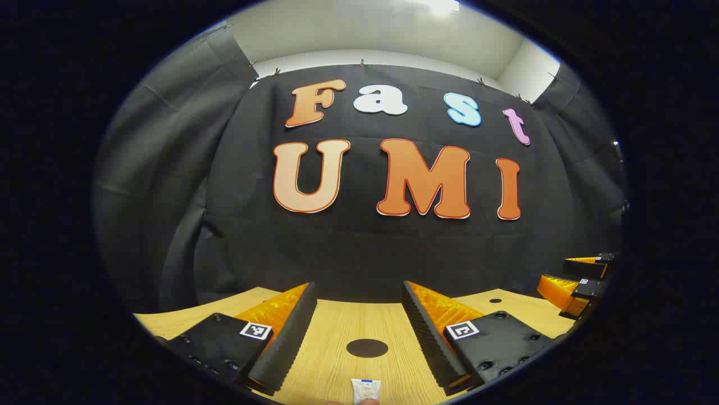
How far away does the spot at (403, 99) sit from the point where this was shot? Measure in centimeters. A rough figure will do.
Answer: Somewhere near 70 cm.
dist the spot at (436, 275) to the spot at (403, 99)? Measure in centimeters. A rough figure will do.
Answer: Just about 92 cm.
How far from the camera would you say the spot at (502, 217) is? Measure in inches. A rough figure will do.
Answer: Estimated at 25 in.
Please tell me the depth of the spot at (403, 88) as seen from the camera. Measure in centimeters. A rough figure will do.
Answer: It's 71 cm away.
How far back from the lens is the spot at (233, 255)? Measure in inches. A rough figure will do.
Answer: Somewhere near 24 in.
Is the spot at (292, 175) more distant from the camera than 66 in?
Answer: No.
